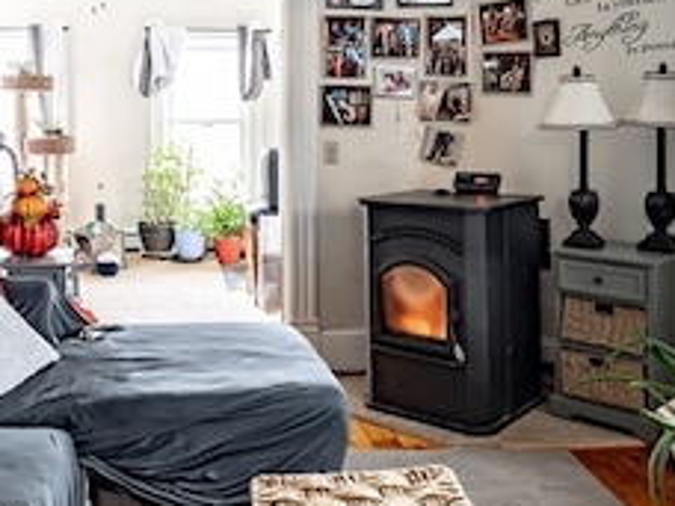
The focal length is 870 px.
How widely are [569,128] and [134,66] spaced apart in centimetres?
490

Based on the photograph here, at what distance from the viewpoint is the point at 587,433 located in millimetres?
3869

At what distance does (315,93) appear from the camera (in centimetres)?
437

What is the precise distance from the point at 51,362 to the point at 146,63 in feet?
18.2

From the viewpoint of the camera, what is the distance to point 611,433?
388 centimetres

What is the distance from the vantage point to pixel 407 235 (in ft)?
12.7

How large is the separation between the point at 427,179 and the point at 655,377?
4.48 feet

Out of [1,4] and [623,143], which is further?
[1,4]

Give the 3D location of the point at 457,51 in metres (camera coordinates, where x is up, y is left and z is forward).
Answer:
(1.02, -0.56, 4.47)

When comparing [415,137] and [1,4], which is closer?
[415,137]

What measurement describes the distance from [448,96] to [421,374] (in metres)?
1.43

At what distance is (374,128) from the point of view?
4.48 metres

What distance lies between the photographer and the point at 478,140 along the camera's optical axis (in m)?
4.49

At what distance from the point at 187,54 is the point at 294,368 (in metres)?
5.79

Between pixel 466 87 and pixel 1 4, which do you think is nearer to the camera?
pixel 466 87

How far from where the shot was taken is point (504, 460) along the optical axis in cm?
350

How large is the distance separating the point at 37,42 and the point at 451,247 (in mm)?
5223

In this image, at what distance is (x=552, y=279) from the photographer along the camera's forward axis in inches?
169

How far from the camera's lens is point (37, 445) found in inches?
80.9

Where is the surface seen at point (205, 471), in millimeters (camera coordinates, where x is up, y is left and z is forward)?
(-587, 372, 2398)

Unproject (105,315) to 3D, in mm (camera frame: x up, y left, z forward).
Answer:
(-410, 1547, 5605)
